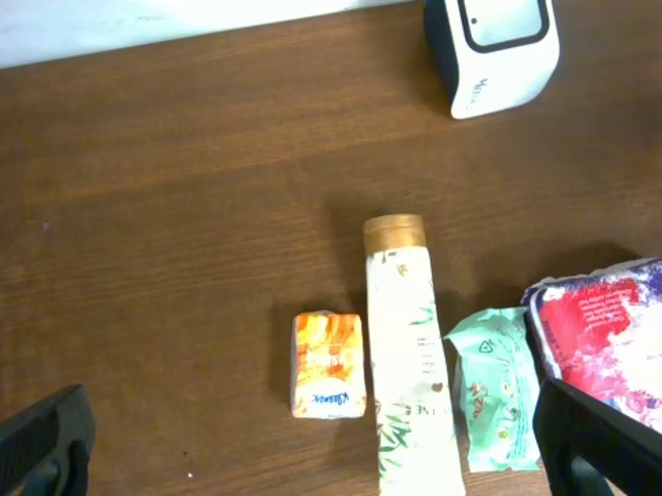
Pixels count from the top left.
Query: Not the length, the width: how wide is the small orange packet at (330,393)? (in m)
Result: 0.054 m
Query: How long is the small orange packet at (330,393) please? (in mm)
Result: 79 mm, roughly.
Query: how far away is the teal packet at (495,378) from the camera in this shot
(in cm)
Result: It's roughly 31.4 cm from the lens.
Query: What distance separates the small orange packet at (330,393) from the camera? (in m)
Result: That's 0.334 m.
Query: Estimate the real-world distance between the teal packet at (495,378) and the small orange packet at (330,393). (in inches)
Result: About 4.7 in.
